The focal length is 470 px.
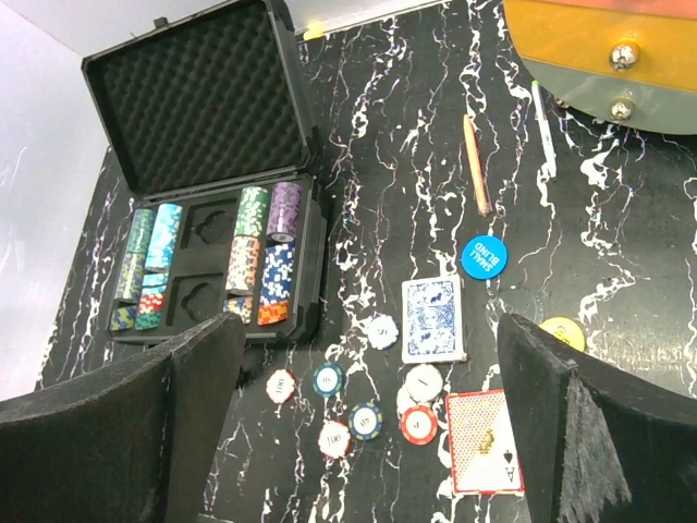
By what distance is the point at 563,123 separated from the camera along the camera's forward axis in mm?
508

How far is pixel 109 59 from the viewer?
689 millimetres

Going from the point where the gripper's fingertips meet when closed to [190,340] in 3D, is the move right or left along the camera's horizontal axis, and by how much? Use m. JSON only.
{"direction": "left", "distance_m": 0.044}

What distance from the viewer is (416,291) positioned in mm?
516

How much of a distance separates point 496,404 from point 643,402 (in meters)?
0.395

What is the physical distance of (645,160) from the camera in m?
0.453

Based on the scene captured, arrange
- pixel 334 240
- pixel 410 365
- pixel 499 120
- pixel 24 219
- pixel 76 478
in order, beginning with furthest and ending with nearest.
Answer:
pixel 24 219, pixel 334 240, pixel 499 120, pixel 410 365, pixel 76 478

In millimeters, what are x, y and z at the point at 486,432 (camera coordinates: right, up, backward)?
(130, -161, -433)

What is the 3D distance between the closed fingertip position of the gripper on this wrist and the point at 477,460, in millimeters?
346

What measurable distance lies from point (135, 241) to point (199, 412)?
649 millimetres

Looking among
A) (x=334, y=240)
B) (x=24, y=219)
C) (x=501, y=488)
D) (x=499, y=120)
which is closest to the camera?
(x=501, y=488)

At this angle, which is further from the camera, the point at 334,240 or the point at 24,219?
the point at 24,219

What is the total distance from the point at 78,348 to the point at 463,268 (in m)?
0.647

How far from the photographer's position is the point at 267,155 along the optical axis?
647 millimetres

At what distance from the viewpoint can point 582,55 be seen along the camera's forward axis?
396 mm

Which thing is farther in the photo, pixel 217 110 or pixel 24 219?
pixel 24 219

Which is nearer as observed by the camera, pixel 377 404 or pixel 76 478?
pixel 76 478

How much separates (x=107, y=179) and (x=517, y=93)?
74.9 cm

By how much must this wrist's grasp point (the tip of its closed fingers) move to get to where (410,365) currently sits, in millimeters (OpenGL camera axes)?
(62, -95, -363)

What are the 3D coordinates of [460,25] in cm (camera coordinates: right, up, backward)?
(15.1, 31.7, -62.4)

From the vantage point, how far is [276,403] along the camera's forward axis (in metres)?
0.583

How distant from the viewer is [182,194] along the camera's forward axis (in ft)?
2.339

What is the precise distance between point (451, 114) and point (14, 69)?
0.763 metres

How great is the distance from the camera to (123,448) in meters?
0.088

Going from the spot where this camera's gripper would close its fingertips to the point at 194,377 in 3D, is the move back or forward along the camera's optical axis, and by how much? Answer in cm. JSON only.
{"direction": "back", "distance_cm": 3.2}

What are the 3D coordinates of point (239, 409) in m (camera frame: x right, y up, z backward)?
(-0.137, -0.186, -0.608)

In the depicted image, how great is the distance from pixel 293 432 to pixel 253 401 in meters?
0.073
